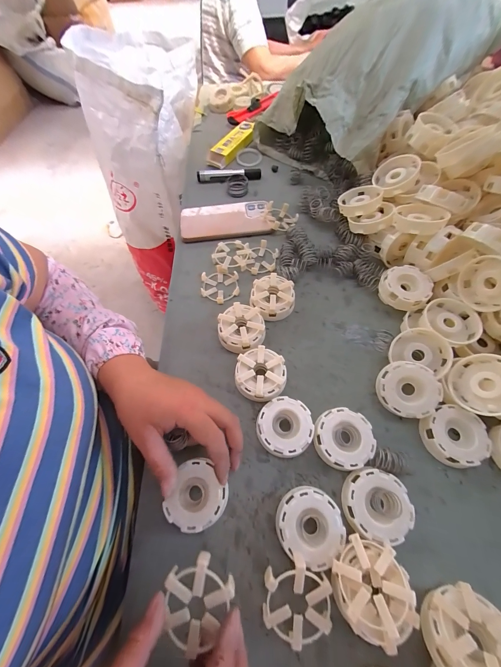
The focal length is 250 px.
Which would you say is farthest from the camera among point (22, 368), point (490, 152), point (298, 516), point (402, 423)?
point (490, 152)

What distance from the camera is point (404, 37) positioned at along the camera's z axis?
0.423 meters

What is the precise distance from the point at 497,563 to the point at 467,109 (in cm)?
63.7

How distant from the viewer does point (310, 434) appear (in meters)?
0.288

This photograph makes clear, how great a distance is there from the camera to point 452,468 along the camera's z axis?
28.6 cm

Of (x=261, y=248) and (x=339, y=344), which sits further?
(x=261, y=248)

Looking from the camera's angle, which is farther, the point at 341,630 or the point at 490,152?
the point at 490,152

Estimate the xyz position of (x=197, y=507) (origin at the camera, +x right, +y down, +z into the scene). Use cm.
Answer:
(-5.3, 17.8, 25.8)

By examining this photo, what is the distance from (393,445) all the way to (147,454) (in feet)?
0.909

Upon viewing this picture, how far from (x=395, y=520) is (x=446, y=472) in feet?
0.294

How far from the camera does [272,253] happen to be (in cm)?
43.2

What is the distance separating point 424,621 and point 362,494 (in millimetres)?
98

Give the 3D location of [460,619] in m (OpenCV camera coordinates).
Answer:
(0.172, 0.235, 0.205)

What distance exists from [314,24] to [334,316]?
1.636 meters

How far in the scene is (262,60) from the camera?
900mm

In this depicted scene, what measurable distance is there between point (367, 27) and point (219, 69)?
33.08 inches

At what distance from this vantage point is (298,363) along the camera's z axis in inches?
13.75

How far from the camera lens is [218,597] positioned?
20.7 cm

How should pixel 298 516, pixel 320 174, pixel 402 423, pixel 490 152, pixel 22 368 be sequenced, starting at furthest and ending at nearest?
pixel 320 174 > pixel 490 152 > pixel 402 423 > pixel 298 516 > pixel 22 368

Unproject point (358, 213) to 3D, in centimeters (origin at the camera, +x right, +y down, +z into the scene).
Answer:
(17.6, -19.5, 41.3)

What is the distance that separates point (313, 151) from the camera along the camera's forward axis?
534 millimetres

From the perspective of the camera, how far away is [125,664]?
17.5cm

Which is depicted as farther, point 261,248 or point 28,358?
point 261,248
